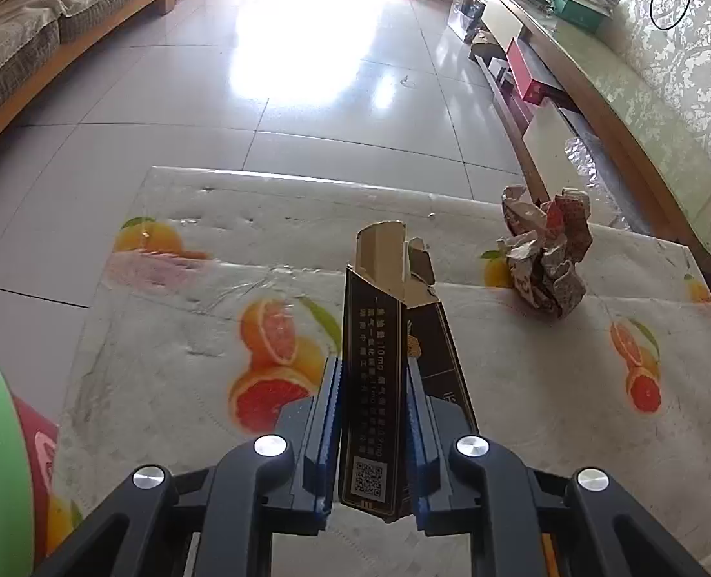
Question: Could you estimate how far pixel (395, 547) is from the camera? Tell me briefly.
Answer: About 0.151 m.

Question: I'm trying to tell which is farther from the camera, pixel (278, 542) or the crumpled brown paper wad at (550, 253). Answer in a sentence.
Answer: I think the crumpled brown paper wad at (550, 253).

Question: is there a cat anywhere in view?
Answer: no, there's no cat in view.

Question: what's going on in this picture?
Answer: a two-jawed gripper is holding a torn dark box over a fruit-print table cover, with a crumpled piece of paper nearby and a shiny tiled floor beyond.

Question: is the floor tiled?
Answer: yes, pale shiny tiles

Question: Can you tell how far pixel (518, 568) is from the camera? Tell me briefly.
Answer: Around 0.045 m.

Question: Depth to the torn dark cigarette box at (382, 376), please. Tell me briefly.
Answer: About 0.113 m.

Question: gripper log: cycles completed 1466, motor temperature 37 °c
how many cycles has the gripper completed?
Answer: the gripper has completed 1466 cycles.

